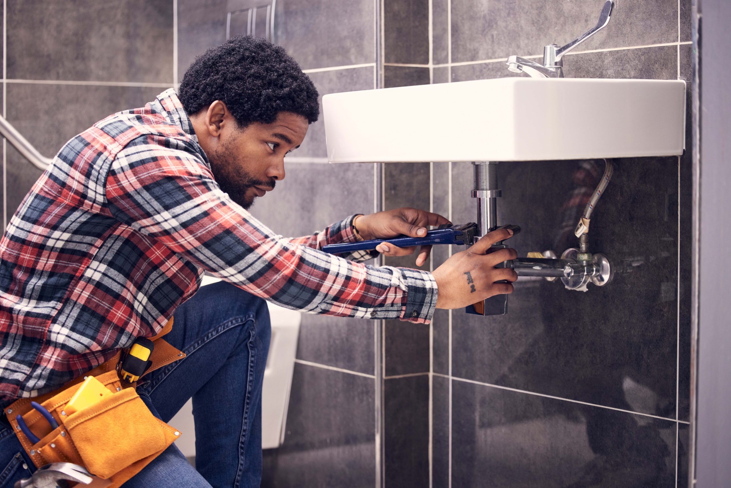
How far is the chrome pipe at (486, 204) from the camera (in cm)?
121.4
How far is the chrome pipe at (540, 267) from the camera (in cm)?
126.5
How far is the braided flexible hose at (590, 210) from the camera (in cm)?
125.3
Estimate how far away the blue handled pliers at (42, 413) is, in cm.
95.6
